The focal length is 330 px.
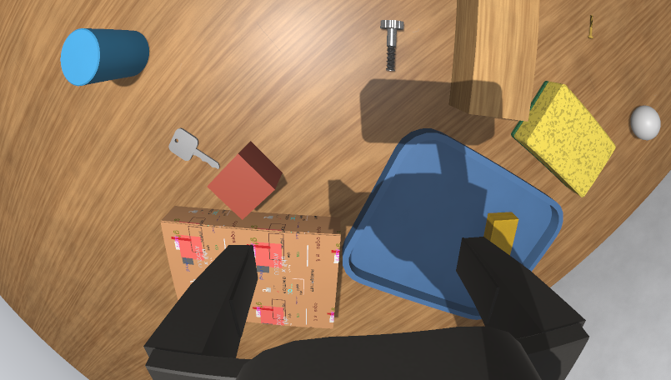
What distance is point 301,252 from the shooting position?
0.295 m

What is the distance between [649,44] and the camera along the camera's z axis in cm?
23.8

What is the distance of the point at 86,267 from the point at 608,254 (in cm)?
82.8

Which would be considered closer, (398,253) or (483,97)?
(483,97)

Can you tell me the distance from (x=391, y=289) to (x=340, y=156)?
0.485 ft

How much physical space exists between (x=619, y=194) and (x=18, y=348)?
100.7 centimetres

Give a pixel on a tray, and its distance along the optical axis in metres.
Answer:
(438,220), 0.318 metres

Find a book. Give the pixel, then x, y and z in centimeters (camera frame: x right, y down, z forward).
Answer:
[280,254], at (-5.0, 5.9, 29.6)

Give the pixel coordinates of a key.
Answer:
(188, 147)

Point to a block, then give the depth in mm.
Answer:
(246, 181), 261 mm

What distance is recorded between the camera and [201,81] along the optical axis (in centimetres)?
26.9

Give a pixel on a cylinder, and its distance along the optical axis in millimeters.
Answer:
(102, 55), 190 millimeters

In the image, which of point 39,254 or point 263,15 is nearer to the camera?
point 263,15

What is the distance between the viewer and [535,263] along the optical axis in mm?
323

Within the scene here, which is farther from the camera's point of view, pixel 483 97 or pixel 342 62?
pixel 342 62

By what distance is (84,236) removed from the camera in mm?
333

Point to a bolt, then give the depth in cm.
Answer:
(391,39), 24.5 cm

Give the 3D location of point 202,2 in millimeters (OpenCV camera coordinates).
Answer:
(-116, -163, 242)

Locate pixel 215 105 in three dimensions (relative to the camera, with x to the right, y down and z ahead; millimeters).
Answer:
(-107, -75, 278)

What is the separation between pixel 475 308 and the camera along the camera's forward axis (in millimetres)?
363

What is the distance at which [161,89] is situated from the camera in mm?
270

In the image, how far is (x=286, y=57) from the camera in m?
0.263

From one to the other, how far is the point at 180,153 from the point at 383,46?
0.209 meters
